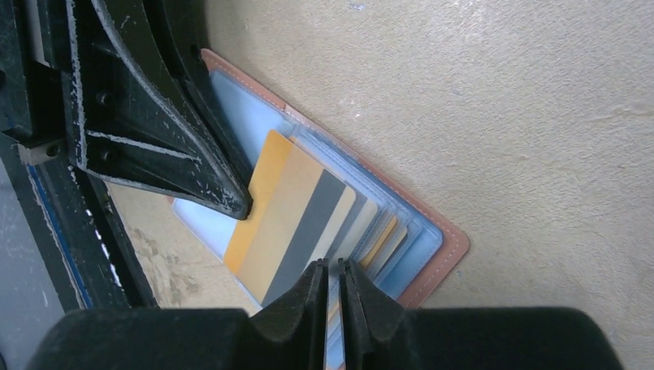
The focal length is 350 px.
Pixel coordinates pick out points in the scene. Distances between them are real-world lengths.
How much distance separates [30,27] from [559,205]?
206 mm

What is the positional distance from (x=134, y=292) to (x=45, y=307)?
162 mm

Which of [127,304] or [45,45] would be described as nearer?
[45,45]

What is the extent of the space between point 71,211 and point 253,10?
0.25 metres

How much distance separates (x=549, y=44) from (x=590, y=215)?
0.06m

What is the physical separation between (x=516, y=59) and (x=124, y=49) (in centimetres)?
14.6

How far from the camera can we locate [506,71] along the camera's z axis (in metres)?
0.12

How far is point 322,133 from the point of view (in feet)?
0.54

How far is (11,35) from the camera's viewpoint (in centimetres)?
13.8

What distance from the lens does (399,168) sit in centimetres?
14.7

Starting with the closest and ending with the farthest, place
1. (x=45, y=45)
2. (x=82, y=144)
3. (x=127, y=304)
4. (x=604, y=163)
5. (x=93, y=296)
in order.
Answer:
1. (x=604, y=163)
2. (x=45, y=45)
3. (x=82, y=144)
4. (x=127, y=304)
5. (x=93, y=296)

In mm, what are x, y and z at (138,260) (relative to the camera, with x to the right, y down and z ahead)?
(-144, 58, 271)

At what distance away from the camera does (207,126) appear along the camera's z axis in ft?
0.56

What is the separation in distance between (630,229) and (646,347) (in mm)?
41

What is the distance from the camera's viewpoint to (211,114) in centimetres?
17.3

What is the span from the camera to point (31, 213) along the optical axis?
344 mm

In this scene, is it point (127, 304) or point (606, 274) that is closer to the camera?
point (606, 274)

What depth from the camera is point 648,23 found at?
9.9cm

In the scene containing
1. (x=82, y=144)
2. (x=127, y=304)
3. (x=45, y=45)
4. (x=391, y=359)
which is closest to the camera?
(x=391, y=359)

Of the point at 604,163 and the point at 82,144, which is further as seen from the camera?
the point at 82,144

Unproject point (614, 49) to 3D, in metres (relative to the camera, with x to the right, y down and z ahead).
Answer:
(0.088, -0.041, 0.104)

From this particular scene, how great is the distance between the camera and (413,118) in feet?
0.46

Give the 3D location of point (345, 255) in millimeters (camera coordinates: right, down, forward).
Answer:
(8, 31, 157)
